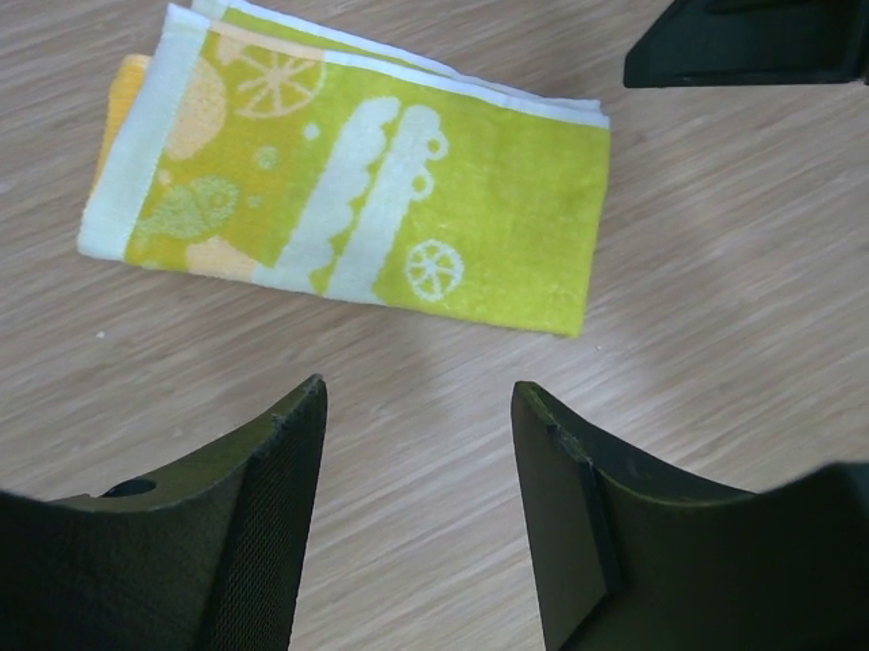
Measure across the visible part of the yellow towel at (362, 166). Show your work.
True size ≈ 25.2 cm
Endpoints: (108, 119), (599, 210)
Size in pixels = sqrt((599 - 108)^2 + (210 - 119)^2) = 499 px
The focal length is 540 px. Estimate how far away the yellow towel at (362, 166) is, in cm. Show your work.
Distance from the camera = focal length * true size / size in pixels = 540 * 25.2 / 499 = 27.3 cm
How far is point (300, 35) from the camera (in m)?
0.275
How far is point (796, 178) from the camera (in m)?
0.322
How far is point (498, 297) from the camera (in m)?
0.275
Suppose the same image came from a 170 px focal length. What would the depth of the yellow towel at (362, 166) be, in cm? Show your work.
Distance from the camera = focal length * true size / size in pixels = 170 * 25.2 / 499 = 8.6 cm
